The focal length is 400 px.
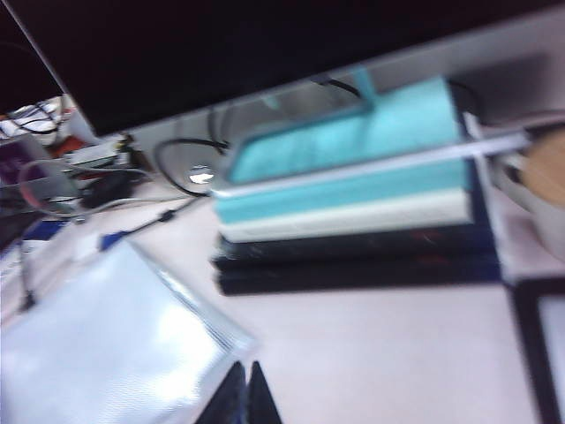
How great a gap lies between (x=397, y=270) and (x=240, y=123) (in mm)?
331

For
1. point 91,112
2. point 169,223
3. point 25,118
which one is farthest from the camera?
point 25,118

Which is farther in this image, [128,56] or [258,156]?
[258,156]

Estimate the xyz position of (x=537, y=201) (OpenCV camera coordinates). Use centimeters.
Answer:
(20.0, -0.7, 32.4)

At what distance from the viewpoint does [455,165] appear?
349 millimetres

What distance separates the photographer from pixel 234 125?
0.596 metres

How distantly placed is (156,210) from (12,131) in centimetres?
36.1

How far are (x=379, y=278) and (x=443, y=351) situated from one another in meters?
0.087

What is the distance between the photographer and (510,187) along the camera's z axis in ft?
1.234

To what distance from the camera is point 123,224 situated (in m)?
0.682

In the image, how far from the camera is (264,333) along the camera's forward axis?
0.398 m

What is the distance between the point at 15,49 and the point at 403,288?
2.620 ft

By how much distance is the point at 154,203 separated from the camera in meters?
0.704

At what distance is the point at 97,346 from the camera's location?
463 mm

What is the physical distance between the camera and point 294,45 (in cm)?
37.2

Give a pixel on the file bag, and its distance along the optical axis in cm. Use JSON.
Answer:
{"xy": [107, 354], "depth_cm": 44.9}

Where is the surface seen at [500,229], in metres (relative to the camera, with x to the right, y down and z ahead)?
(0.181, 0.016, 0.343)

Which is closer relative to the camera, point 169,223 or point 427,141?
point 427,141
